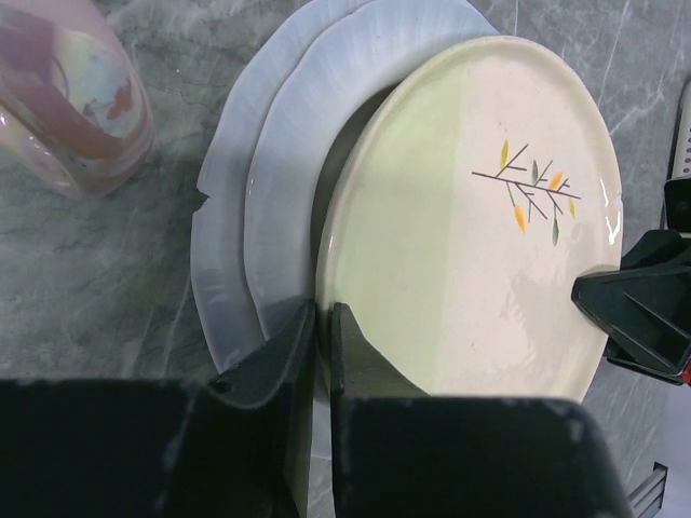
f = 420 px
Q: Is the spot at pixel (486, 329) out past 47 centimeters from the camera?
A: Nope
Q: In this picture, how far from the camera is the spot at pixel (441, 362), in cm? Digits only.
A: 19.2
Q: Quick one: depth of the spot at pixel (538, 303), in cm? Digits only.
A: 22.9
Q: From this vantage point, how far off is the spot at pixel (77, 114), in cm? Digits only.
A: 6.3
Q: How much further from the lens than the spot at pixel (83, 22) is the spot at pixel (374, 199), in cm? Digits only.
A: 9.6
Q: distance from camera to the spot at pixel (224, 242), in cm? Digits only.
A: 13.6
Q: What is the Euclidean distance between the spot at pixel (224, 242) and the spot at pixel (77, 114), in cm? Digits only.
A: 7.5
Q: How far is the spot at pixel (83, 22) from the spot at pixel (486, 329), in cm? Digits only.
A: 19.5
